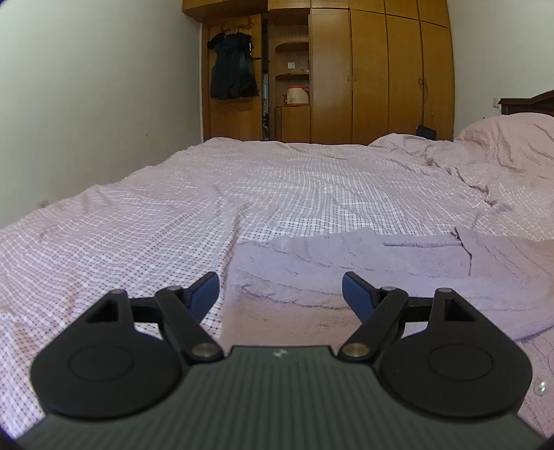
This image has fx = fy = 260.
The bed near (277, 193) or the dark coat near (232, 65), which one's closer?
the bed
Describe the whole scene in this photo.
A pale garment is spread out on a bed with a light, finely patterned cover, and black gripper fingers show at the bottom of the view. Behind the bed stands a tall brown piece of furniture with an open section where something dark is hanging. The walls are plain and light-coloured.
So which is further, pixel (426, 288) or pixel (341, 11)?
pixel (341, 11)
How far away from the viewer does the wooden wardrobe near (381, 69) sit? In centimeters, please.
roughly 234 cm
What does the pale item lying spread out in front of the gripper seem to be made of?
It seems to be made of soft fabric.
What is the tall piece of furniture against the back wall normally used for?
Storing clothes
